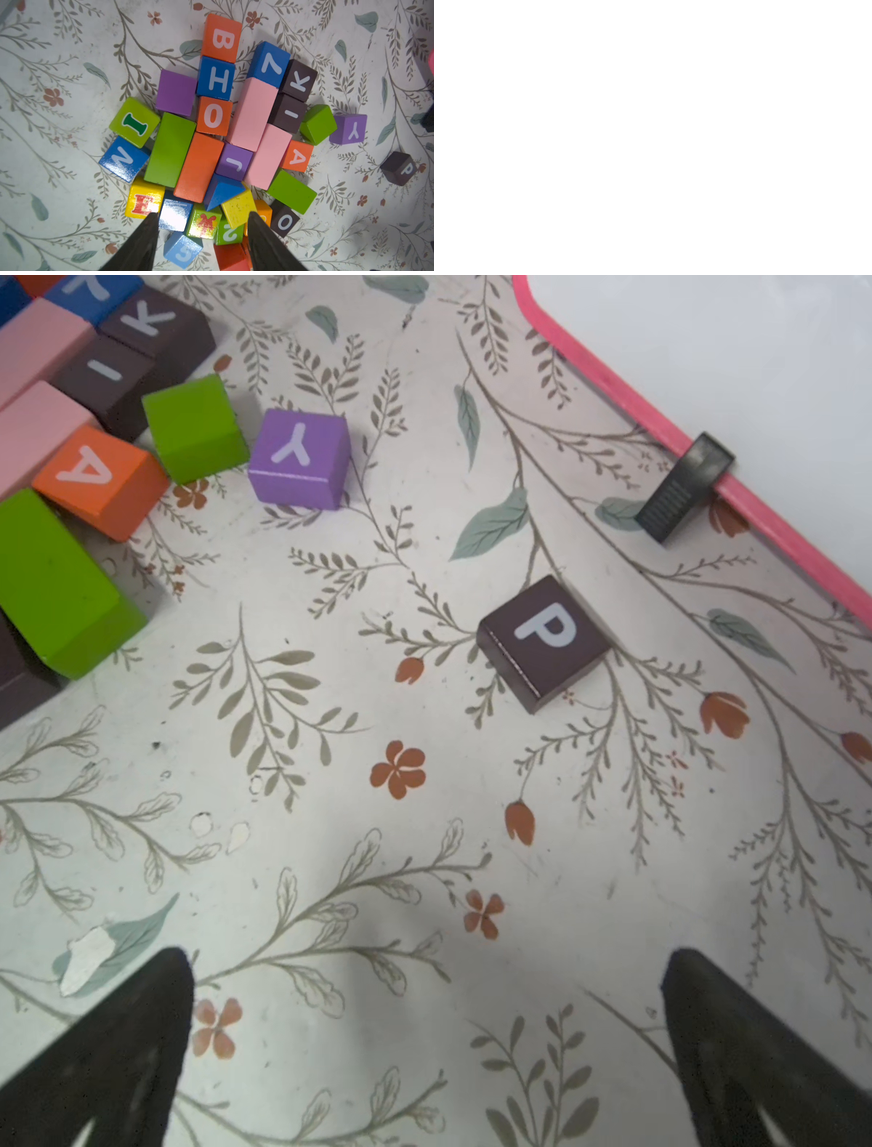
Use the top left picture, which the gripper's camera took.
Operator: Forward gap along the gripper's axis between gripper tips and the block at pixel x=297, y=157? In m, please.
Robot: That'd be 0.070m.
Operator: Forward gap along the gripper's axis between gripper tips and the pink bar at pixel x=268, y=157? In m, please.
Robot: That'd be 0.065m.
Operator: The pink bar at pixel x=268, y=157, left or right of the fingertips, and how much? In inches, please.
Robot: Estimate: 2.4in to the right.
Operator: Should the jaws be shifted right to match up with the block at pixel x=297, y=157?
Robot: Yes
